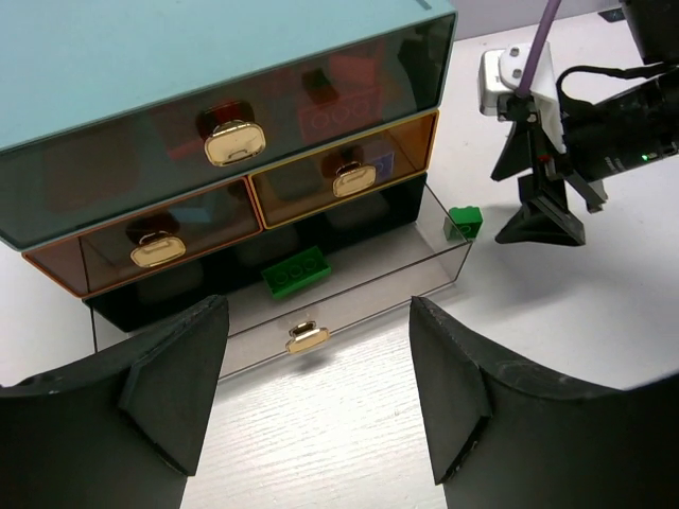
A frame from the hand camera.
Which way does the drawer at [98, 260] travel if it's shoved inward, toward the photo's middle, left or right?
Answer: right
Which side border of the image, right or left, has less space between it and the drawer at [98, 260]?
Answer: left
